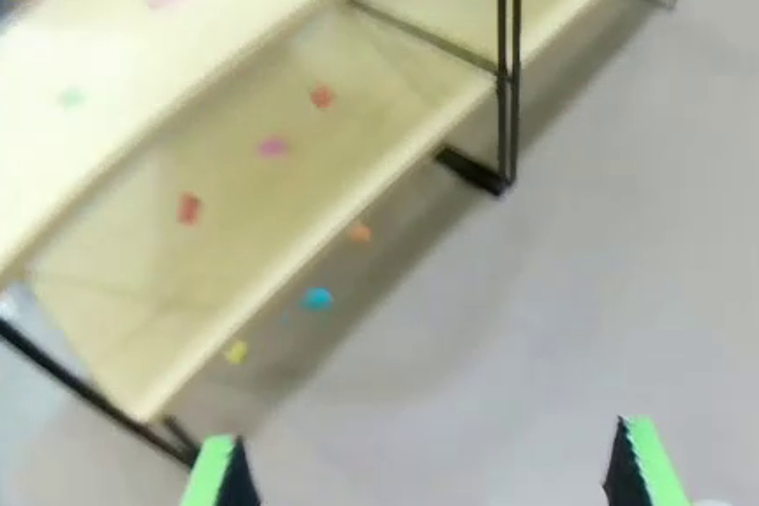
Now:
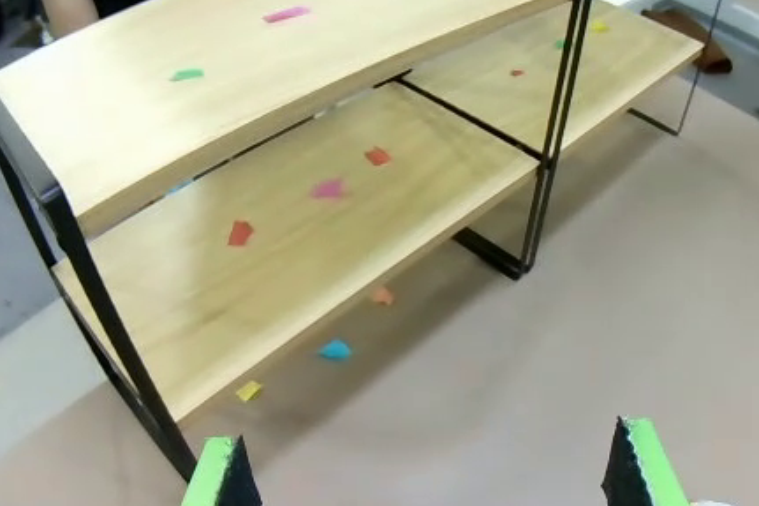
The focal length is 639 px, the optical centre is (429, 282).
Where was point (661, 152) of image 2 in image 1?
[654, 31]
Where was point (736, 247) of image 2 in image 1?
[742, 134]
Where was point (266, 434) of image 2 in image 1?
[259, 393]
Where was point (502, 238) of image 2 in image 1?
[482, 150]
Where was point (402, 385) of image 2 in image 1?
[386, 325]
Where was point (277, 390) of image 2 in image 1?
[264, 346]
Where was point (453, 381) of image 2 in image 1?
[438, 316]
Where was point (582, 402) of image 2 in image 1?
[574, 327]
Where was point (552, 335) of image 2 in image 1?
[540, 254]
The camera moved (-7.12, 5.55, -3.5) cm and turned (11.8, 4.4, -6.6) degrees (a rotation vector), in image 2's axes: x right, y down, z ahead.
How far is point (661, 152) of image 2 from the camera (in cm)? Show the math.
In image 1: (654, 31)
Lens distortion: too large to triangulate
Depth by eye ~ 88.2 cm
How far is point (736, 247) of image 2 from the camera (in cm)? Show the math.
In image 1: (742, 134)
Lens distortion: too large to triangulate
Depth by eye ~ 75.8 cm
